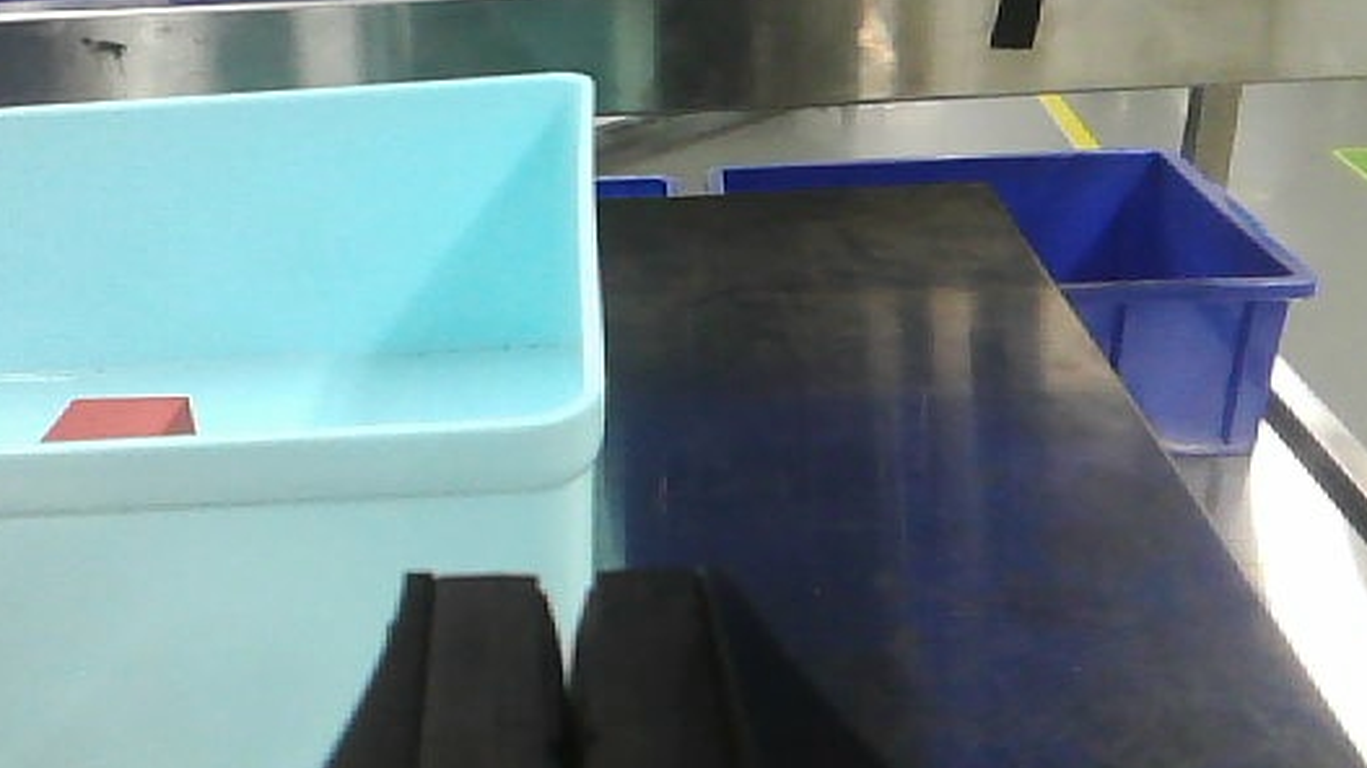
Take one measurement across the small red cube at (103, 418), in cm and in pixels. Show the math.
Actual span: about 3.8 cm
Endpoints: (54, 421), (192, 415)
Span in pixels = sqrt((192 - 54)^2 + (421 - 415)^2) = 138 px
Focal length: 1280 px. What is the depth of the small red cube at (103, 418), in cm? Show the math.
Depth = focal length * actual span / span in pixels = 1280 * 3.8 / 138 = 35.2 cm
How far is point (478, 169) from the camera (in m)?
0.450
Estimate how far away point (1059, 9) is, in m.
0.581
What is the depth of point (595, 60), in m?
0.593
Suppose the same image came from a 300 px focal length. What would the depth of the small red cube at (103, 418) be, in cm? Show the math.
Depth = focal length * actual span / span in pixels = 300 * 3.8 / 138 = 8.3 cm
